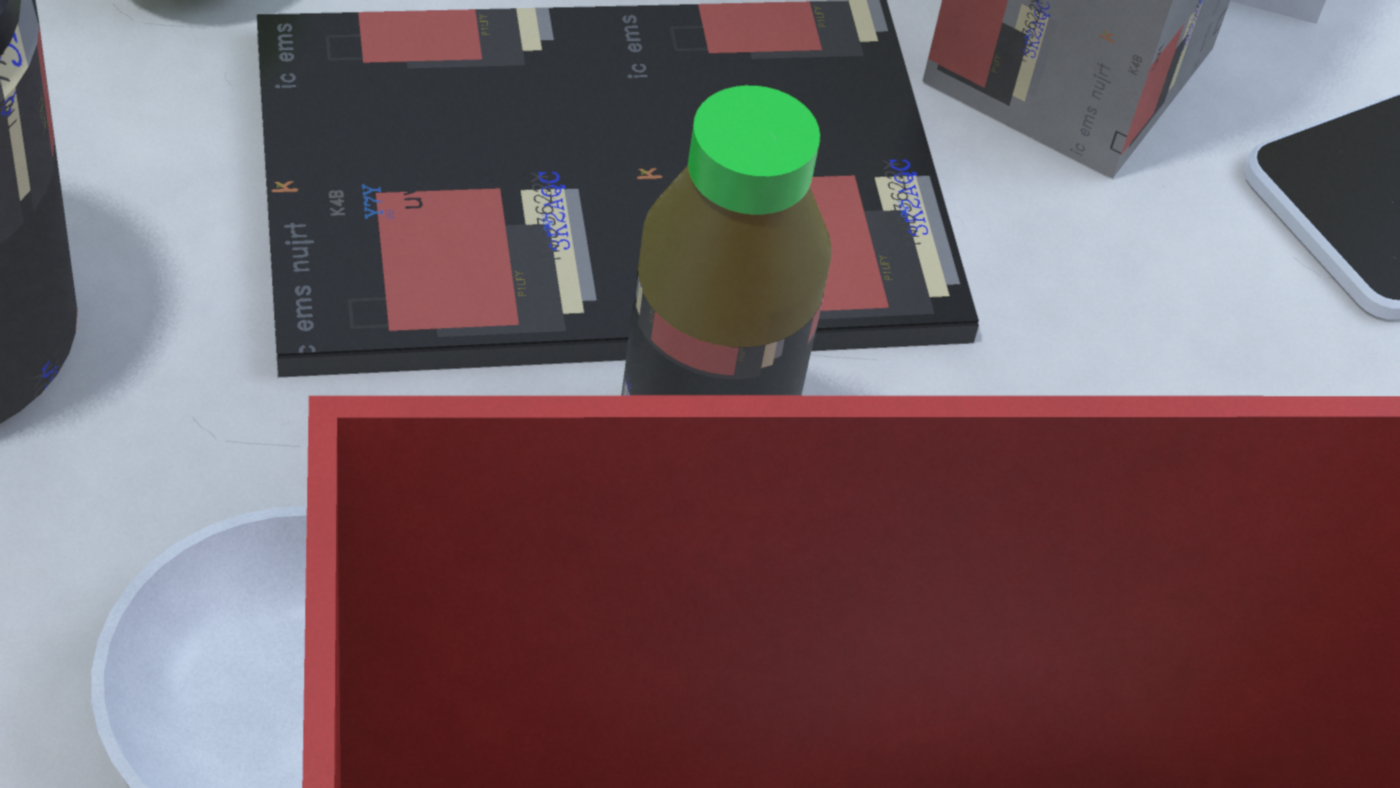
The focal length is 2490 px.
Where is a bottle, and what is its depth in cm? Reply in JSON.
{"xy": [733, 257], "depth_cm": 59.6}
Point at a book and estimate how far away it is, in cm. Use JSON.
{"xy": [557, 169], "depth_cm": 73.7}
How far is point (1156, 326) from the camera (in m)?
0.736
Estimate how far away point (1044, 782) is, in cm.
52.0
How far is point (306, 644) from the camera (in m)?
0.377
